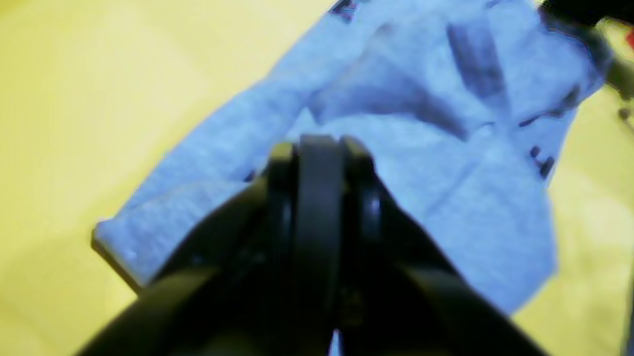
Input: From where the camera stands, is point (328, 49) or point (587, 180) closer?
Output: Point (328, 49)
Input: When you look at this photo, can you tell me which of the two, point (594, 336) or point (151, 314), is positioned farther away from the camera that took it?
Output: Point (594, 336)
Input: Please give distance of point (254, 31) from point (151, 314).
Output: Around 267 mm
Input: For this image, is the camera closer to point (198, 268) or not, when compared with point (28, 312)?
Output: Yes
